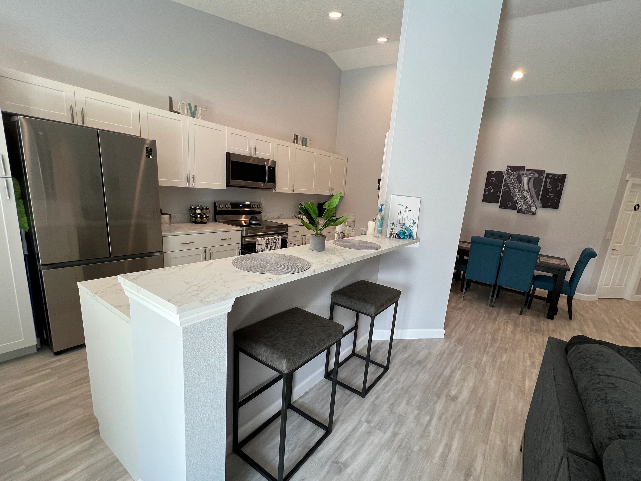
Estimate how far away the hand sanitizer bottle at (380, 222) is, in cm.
253.9
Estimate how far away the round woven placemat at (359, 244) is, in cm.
202.1
